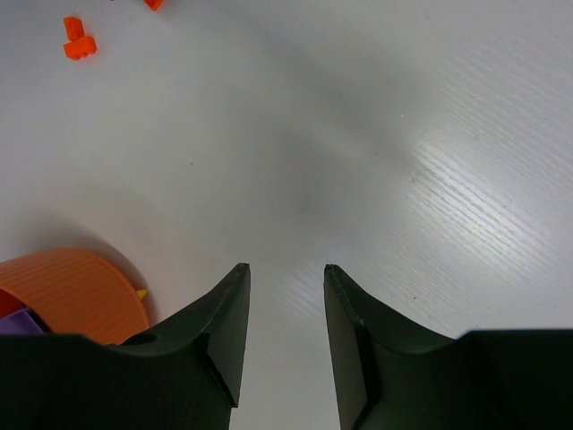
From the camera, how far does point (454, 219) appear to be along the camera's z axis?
236 mm

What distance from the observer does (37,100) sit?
296 mm

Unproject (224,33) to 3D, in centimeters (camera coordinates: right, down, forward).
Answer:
(-4.8, -13.1, 24.6)

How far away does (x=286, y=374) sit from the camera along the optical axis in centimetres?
29.5

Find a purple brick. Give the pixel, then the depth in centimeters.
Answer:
(18,322), 20.8 centimeters

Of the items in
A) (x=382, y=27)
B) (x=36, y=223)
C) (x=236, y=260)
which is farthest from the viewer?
(x=36, y=223)

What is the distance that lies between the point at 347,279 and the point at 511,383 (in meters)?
0.090

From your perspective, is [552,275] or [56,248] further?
[56,248]

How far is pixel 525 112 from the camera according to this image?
8.37 inches

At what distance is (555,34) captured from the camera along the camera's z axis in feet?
0.660

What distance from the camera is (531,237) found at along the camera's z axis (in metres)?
0.227

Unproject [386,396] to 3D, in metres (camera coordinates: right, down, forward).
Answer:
(0.015, 0.028, 0.054)

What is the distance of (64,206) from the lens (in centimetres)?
31.3

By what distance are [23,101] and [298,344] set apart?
0.312 meters

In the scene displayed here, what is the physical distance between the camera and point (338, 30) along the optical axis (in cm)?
22.8

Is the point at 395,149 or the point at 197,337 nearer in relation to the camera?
the point at 197,337

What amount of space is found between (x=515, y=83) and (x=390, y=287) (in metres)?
0.153

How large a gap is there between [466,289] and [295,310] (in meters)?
0.126
